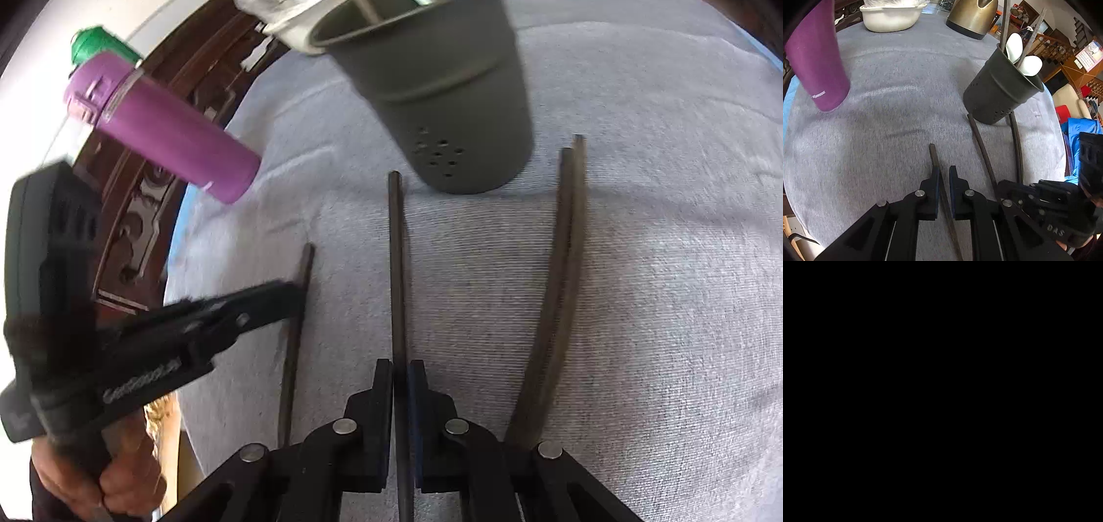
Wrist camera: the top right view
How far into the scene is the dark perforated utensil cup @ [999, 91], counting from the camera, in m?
0.138 meters from the camera.
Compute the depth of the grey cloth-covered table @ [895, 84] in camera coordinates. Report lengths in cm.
16.2 centimeters.
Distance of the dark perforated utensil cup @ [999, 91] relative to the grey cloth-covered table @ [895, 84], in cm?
Looks like 14.6 centimeters.
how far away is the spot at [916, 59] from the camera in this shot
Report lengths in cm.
19.5 centimeters or so.
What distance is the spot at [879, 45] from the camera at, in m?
I'd estimate 0.183 meters.
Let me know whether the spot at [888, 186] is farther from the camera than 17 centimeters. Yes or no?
no
